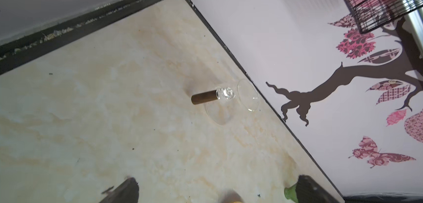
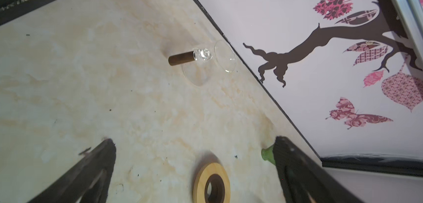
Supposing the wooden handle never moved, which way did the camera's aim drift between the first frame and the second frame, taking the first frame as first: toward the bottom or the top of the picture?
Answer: the bottom
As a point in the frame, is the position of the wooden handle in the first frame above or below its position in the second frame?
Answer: below
